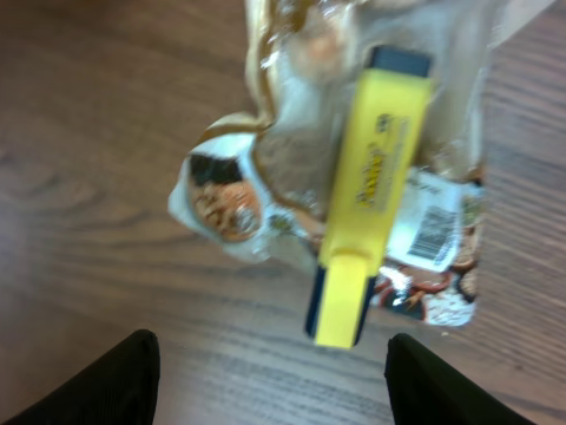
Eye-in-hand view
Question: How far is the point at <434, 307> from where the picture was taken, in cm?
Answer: Roughly 17.1 cm from the viewpoint.

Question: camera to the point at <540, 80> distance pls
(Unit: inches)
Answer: Close to 6.5 in.

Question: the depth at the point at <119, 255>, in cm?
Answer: Its depth is about 21.8 cm.

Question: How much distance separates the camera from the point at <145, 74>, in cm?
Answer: The depth is 20.6 cm.

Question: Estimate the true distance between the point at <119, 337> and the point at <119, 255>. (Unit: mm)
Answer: Around 48 mm.

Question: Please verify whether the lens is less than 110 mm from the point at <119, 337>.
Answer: Nope

